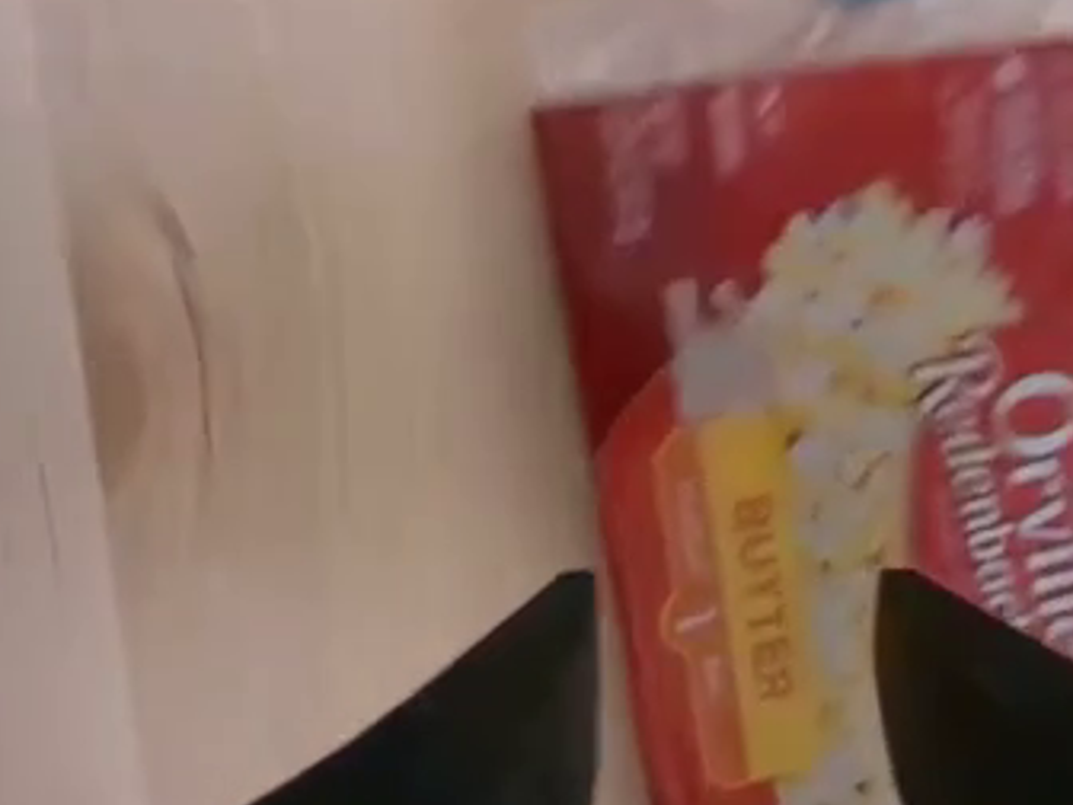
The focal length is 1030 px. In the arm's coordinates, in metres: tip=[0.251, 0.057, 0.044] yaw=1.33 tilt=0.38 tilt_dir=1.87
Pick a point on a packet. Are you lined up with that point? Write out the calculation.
Packet: at (844, 132)
Going straight down, the gripper lands at: (617, 502)
Error right in the picture ≈ 0.036 m
Error up in the picture ≈ 0.055 m
Picture right, in the arm's axes = (cos(yaw), sin(yaw)) = (cos(1.33), sin(1.33)) = (0.238, 0.971)
Picture up, in the arm's axes = (-sin(yaw), cos(yaw)) = (-0.971, 0.238)
Move = error right * picture right + error up * picture up = 0.036 * (0.238, 0.971) + 0.055 * (-0.971, 0.238) = (-0.045, 0.048) m
Target = tip + move = (0.251, 0.057) + (-0.045, 0.048) = (0.206, 0.105) m
Distance to move = sqrt((-0.045)^2 + 0.048^2) = 0.066 m
Lined up (within 0.02 m)? 0.066 >= 0.02, so no
